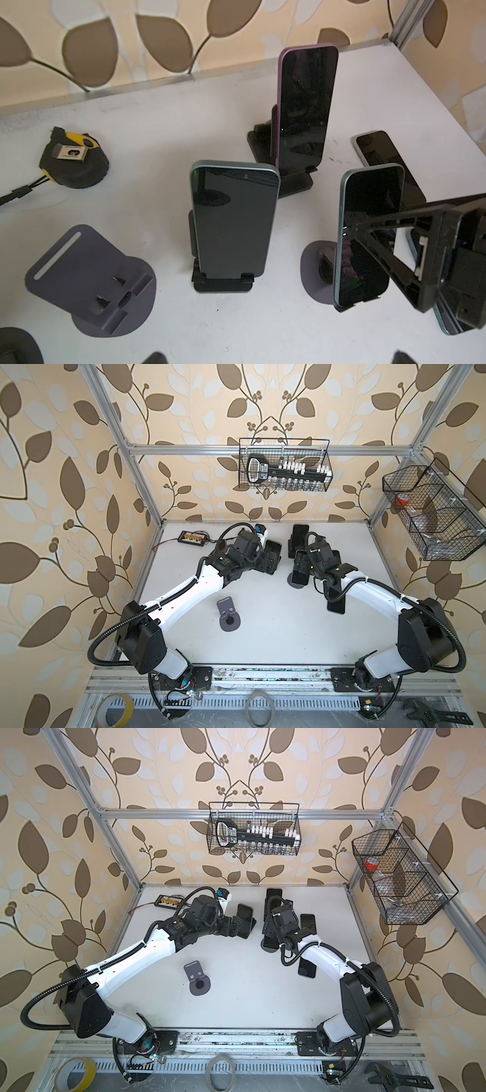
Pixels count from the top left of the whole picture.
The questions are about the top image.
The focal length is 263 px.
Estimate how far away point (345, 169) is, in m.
0.437
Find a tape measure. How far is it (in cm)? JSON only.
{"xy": [74, 159], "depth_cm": 31.0}
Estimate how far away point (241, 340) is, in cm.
30.4
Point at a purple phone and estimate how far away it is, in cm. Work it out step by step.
Pixel: (306, 106)
Opposite edges: (301, 171), (309, 46)
Size in the image = √((309 − 301)² + (171 − 46)²) = 125 px
Physical size ≈ 14.3 cm
Depth = focal length × physical size / size in the image = 263 × 14.3 / 125 = 30.1 cm
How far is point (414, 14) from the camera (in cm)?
59.6
